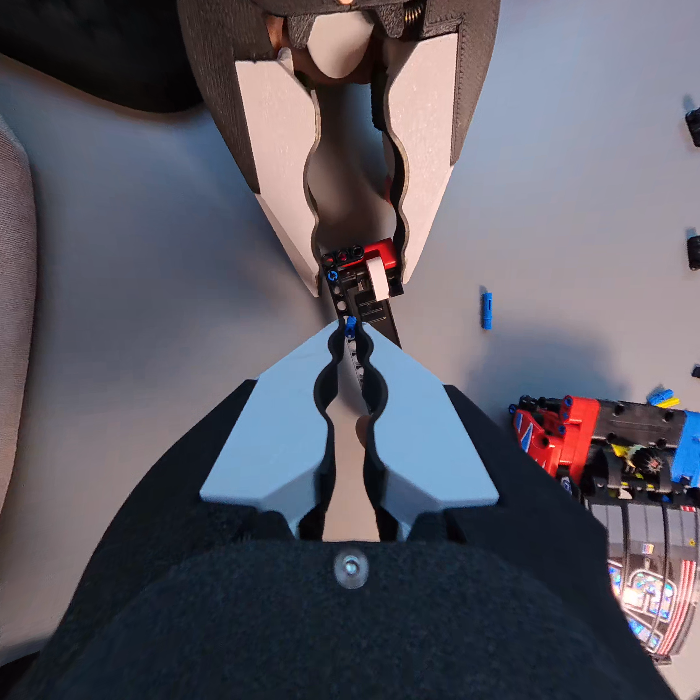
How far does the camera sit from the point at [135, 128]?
169 mm
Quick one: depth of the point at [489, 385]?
209 mm
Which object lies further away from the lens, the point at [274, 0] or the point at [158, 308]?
the point at [158, 308]
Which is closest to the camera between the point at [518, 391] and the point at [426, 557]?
the point at [426, 557]
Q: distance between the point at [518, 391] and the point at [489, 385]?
22 mm
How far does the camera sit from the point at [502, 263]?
199 mm
